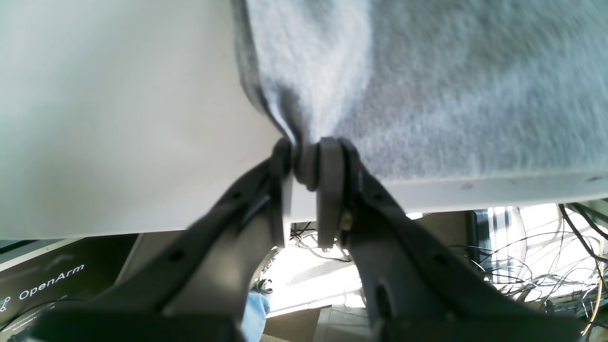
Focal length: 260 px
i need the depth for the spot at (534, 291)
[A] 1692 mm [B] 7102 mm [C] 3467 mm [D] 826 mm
D

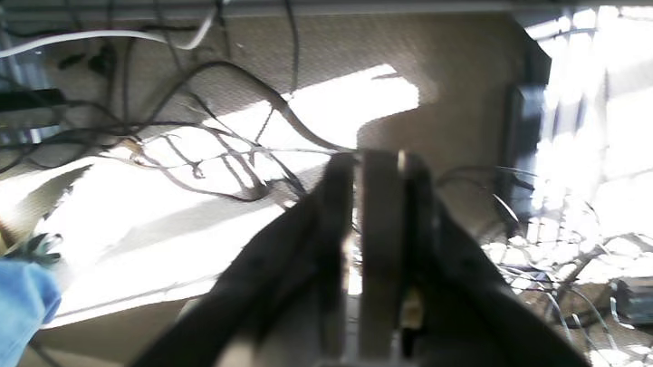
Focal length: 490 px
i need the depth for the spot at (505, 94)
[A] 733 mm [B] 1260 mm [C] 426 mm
A

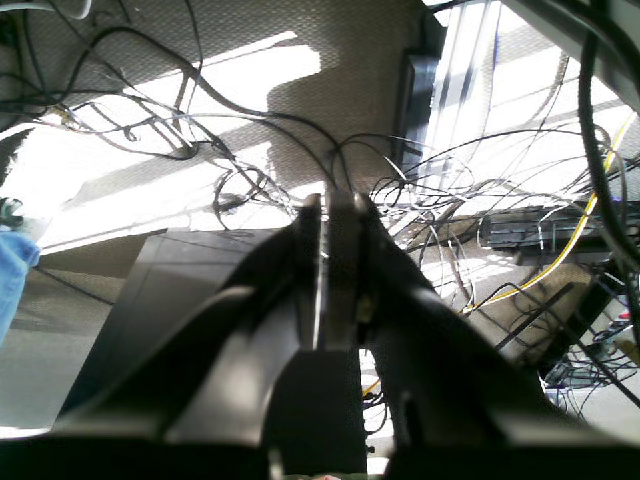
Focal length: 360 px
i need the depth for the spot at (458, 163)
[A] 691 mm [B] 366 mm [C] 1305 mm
A

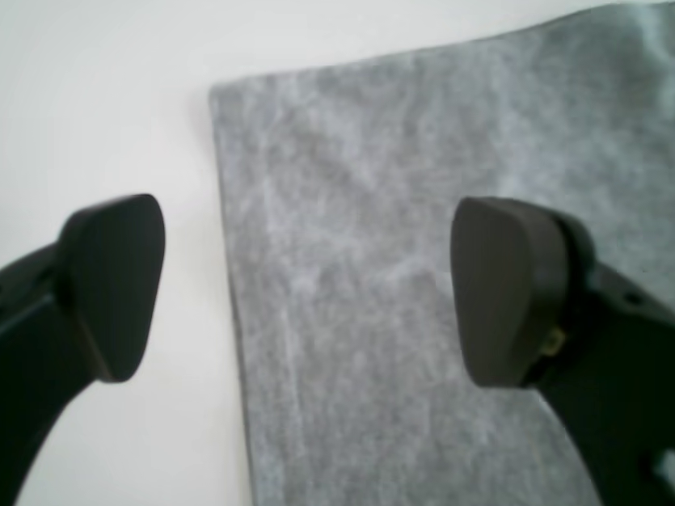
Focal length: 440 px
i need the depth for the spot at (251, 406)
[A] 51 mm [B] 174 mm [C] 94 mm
B

